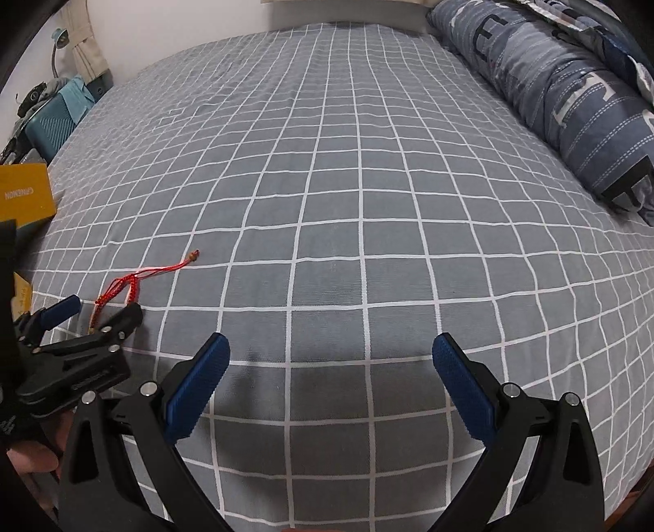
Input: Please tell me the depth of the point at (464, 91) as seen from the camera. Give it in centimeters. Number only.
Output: 40.8
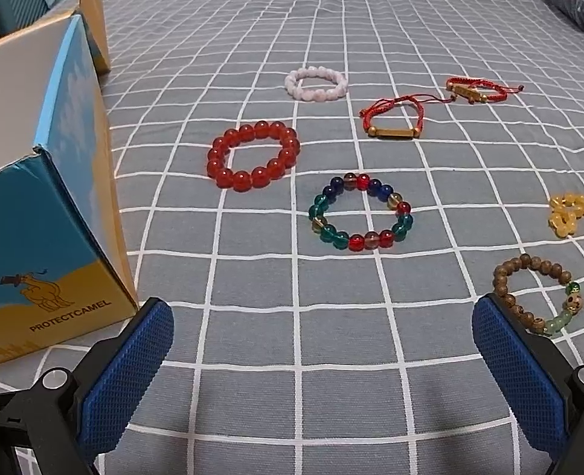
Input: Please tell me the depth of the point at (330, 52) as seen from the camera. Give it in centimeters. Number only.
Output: 43.5
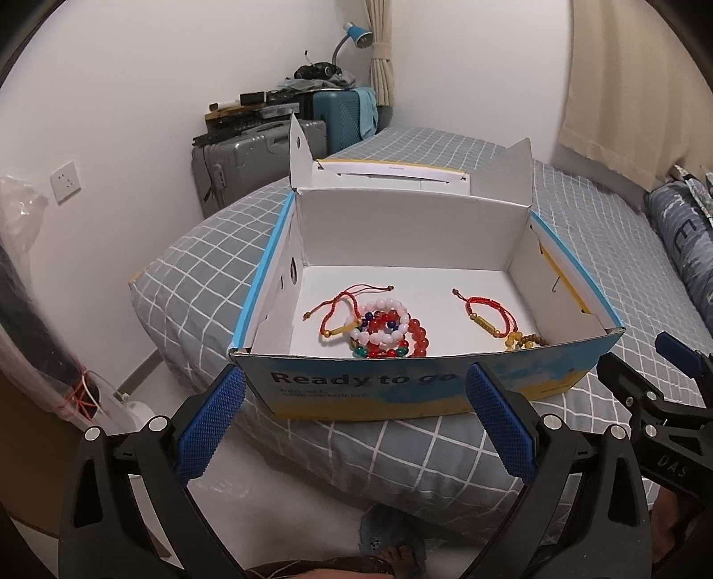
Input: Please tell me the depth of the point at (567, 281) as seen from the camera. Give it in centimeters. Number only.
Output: 25.3
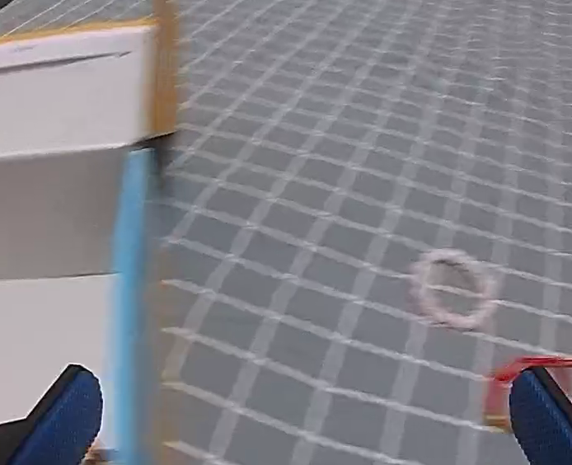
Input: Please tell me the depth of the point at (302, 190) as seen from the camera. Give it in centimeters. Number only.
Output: 45.0
